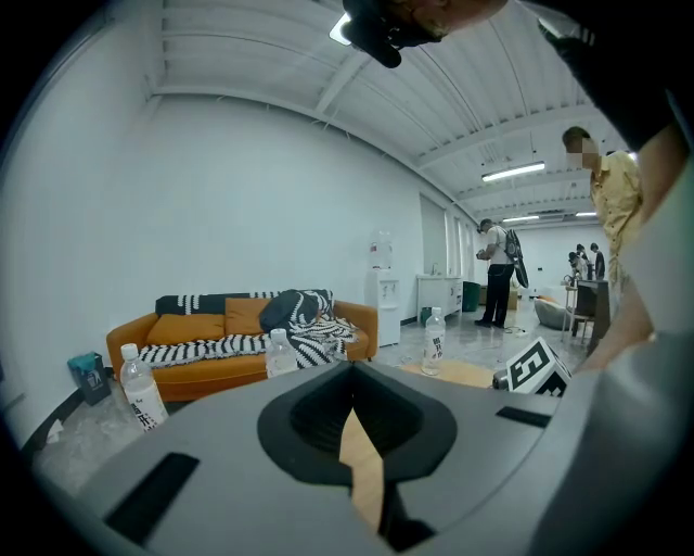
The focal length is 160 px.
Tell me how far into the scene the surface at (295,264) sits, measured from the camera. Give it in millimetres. The camera is 1543 millimetres from the surface at (295,264).
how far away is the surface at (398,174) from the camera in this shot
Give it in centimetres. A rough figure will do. Close to 246 centimetres.
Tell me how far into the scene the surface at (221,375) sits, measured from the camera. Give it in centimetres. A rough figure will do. Roughly 65 centimetres.
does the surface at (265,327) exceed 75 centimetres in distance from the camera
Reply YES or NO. YES.
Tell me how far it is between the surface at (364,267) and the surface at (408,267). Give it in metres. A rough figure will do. Approximately 0.92 metres.
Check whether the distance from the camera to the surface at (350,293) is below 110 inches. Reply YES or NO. YES.
